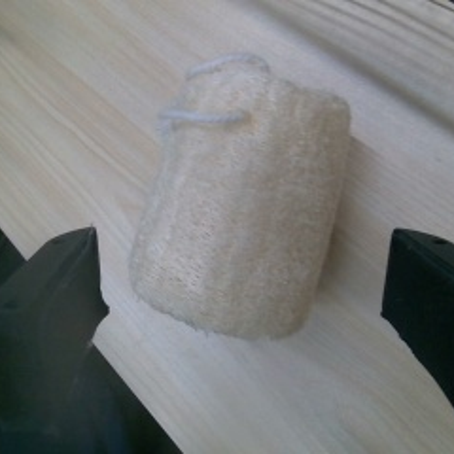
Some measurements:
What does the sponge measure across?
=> approx. 5.9 cm
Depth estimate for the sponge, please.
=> approx. 12.0 cm
